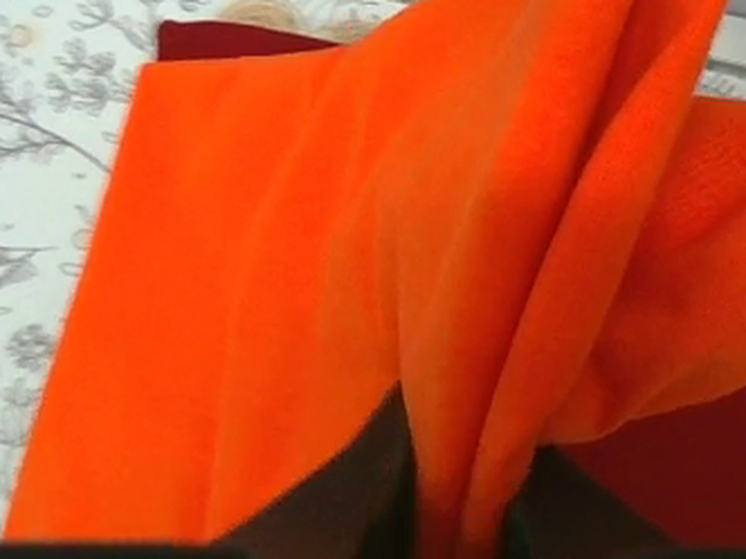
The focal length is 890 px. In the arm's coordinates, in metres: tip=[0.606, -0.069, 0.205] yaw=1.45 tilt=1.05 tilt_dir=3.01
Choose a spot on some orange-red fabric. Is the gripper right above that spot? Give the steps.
Orange-red fabric: pixel (484, 205)
Spot straight below the gripper: (453, 394)
Error right in the picture ≈ 0.003 m
Error up in the picture ≈ 0.018 m
Picture right, in the arm's axes = (cos(yaw), sin(yaw)) = (cos(1.45), sin(1.45)) = (0.121, 0.993)
Picture up, in the arm's axes = (-sin(yaw), cos(yaw)) = (-0.993, 0.121)
Move = error right × picture right + error up × picture up = 0.003 × (0.121, 0.993) + 0.018 × (-0.993, 0.121) = (-0.018, 0.005) m
Goal = tip + move = (0.606, -0.069) + (-0.018, 0.005) = (0.588, -0.064) m
Length of the move = √((-0.018)² + 0.005²) = 0.019 m
Lined up (within 0.02 m)? 0.019 < 0.02, so yes
